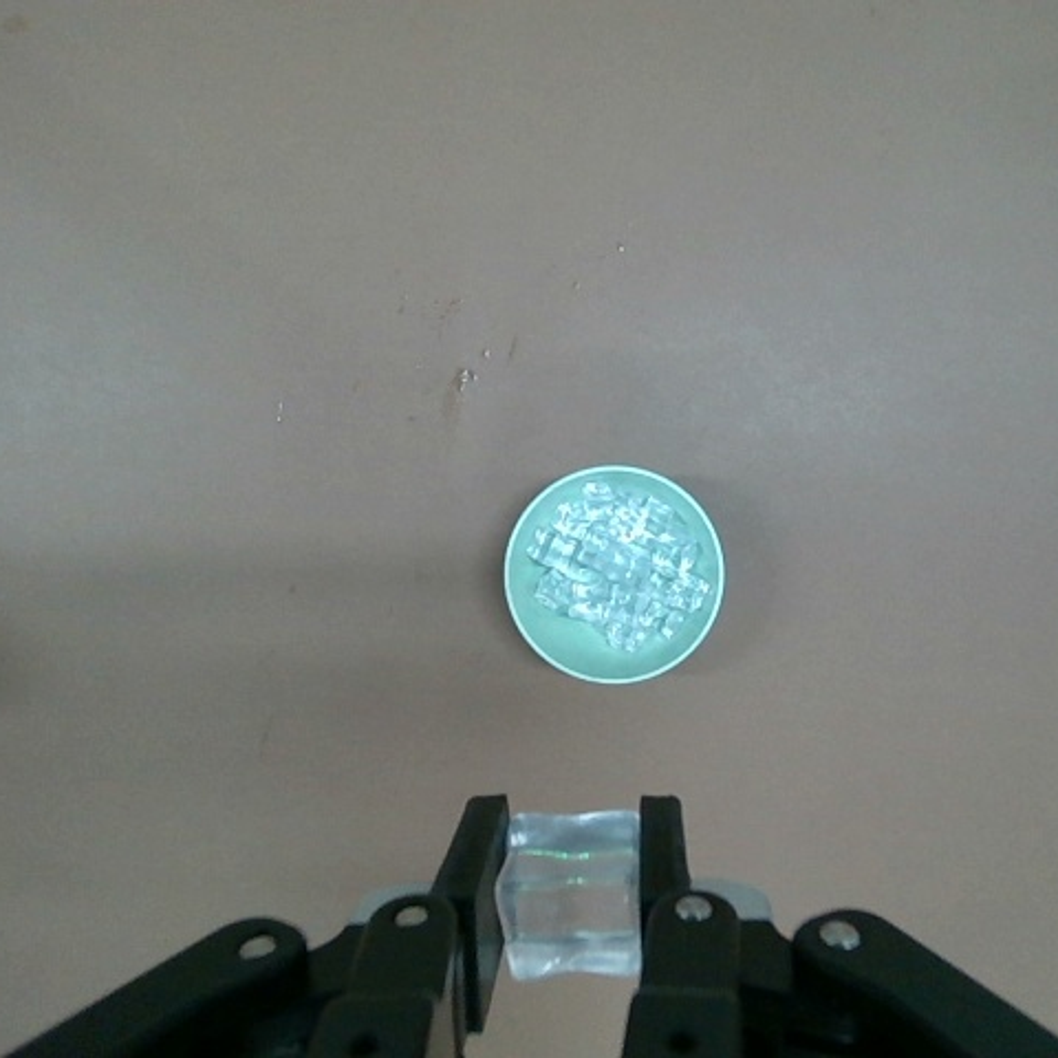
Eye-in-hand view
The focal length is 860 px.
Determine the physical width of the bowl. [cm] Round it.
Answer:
14 centimeters
